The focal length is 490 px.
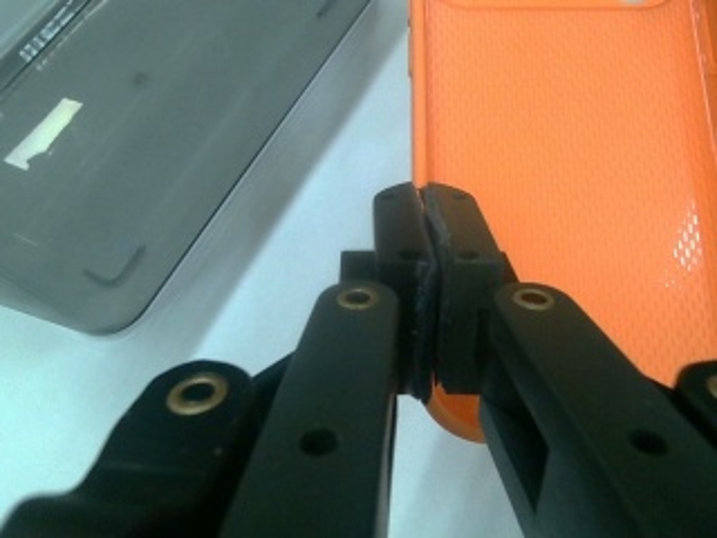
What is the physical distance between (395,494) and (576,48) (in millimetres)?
144

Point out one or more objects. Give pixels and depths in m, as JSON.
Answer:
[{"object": "case", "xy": [594, 169], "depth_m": 0.105}]

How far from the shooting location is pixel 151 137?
0.23m

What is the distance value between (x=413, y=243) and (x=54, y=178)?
0.709 ft

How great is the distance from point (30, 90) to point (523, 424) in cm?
29.1

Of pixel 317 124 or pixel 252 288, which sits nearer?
pixel 252 288

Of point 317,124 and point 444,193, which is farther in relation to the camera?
point 317,124

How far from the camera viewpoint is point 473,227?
0.08 m

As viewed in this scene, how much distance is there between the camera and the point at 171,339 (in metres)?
0.20

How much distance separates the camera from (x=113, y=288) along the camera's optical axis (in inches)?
8.13

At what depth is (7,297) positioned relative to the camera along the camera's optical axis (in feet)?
0.70

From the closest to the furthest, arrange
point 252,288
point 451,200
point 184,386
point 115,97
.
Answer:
point 184,386, point 451,200, point 252,288, point 115,97

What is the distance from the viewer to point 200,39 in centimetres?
25.4

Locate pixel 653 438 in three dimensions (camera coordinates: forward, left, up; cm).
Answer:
(4.8, -3.0, -1.7)

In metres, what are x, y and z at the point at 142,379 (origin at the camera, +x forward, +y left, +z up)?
(0.191, 0.083, -0.043)

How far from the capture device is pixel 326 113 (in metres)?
0.23

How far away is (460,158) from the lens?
0.11 m

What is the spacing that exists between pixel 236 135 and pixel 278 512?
20.9 cm
